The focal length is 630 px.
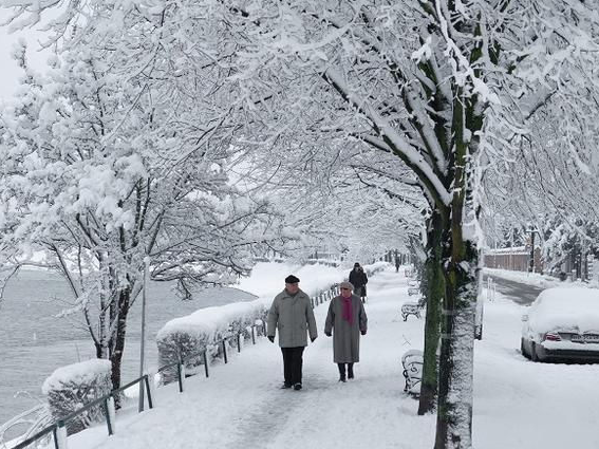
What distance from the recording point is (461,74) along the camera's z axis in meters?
4.83

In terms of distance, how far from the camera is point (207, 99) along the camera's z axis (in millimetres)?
7894

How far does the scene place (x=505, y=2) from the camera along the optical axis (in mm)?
6429

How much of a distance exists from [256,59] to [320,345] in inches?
464

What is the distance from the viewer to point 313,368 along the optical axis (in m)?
12.8

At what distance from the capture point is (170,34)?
5.68m

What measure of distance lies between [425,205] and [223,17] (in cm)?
724

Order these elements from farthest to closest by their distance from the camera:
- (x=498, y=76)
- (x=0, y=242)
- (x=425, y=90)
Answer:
(x=0, y=242) → (x=425, y=90) → (x=498, y=76)

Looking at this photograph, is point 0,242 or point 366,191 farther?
point 366,191

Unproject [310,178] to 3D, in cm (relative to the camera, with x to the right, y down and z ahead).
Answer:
(16, -69, 933)

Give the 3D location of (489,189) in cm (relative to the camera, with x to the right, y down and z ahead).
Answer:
(283, -52, 947)

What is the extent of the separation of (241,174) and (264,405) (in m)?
3.60

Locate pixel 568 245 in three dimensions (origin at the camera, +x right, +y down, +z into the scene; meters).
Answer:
(21.86, 1.72, 51.80)

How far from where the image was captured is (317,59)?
5644mm

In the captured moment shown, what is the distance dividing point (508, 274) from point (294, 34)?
244 feet

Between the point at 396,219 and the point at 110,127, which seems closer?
the point at 110,127

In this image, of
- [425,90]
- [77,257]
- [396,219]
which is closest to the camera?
[425,90]

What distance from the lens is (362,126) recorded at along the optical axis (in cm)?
687

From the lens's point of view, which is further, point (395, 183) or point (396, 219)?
point (396, 219)

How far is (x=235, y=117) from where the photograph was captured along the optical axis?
7109 millimetres

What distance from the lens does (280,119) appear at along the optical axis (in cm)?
699

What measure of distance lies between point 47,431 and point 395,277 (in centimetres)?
6717

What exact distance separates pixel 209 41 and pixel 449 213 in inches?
121
